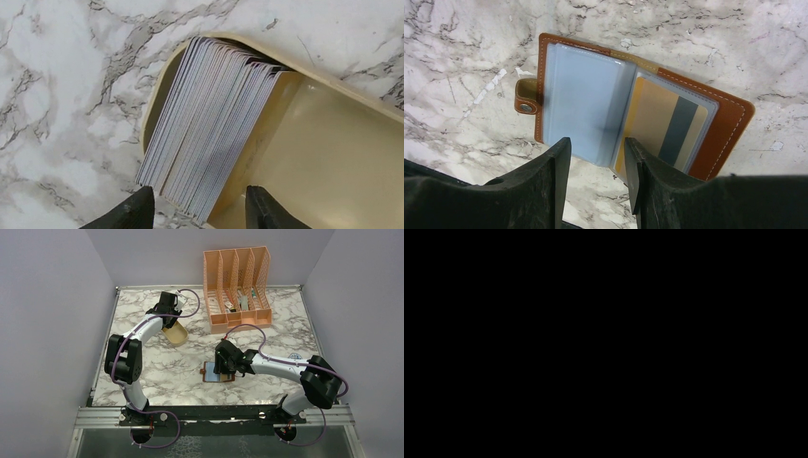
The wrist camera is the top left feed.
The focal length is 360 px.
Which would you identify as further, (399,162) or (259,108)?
(399,162)

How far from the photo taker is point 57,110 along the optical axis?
29.8 centimetres

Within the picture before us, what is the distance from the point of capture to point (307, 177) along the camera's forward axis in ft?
0.698

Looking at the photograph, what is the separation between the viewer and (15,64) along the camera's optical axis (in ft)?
1.022

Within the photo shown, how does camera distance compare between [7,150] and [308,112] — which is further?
[7,150]

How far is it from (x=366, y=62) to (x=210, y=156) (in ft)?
0.326

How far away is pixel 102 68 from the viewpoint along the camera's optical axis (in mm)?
273

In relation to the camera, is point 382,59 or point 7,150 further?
point 7,150

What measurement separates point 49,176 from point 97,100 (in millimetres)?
89

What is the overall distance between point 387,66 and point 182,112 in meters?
0.111

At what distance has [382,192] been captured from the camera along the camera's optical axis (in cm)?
19.6

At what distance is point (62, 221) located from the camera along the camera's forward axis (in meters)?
0.315

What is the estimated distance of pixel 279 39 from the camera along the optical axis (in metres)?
0.214

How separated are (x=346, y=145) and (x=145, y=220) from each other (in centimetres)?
13.0

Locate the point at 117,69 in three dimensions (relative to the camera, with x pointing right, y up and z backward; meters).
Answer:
(-0.060, 0.032, -0.267)

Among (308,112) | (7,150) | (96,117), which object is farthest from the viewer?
(7,150)

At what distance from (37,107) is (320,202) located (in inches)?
9.31

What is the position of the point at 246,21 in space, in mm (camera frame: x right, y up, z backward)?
(27, 55, -221)

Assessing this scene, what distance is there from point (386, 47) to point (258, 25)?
72mm

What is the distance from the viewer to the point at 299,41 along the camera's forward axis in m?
0.209

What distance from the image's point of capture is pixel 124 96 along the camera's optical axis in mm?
267

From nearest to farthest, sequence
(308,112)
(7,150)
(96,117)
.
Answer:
1. (308,112)
2. (96,117)
3. (7,150)

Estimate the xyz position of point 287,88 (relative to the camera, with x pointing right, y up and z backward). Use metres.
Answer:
(0.045, 0.014, -0.193)
